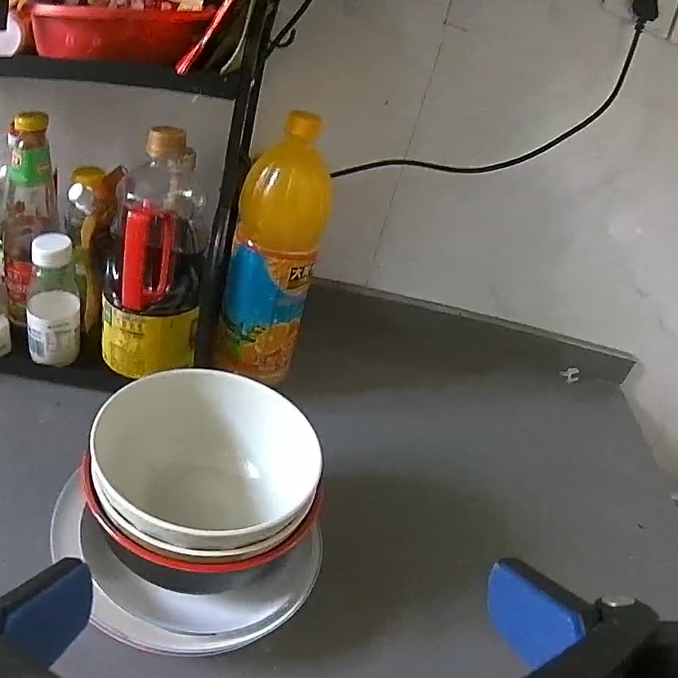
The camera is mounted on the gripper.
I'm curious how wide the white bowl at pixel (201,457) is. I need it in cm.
15.5 cm.
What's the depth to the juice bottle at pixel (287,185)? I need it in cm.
48.8 cm.
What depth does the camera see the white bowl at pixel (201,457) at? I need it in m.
0.460 m.
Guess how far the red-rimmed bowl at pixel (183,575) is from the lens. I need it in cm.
37.6 cm.
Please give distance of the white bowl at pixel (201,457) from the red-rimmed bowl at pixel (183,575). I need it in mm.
110 mm.
